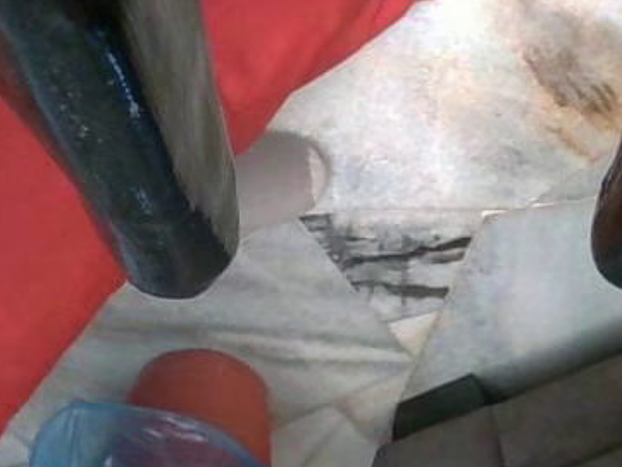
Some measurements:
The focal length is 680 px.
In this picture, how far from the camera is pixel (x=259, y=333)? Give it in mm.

894

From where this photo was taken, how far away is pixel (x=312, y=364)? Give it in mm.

921

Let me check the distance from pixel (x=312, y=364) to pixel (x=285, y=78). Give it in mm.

480

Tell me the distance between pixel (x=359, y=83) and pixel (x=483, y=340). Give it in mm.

389

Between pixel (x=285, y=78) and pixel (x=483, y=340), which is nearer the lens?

pixel (x=285, y=78)

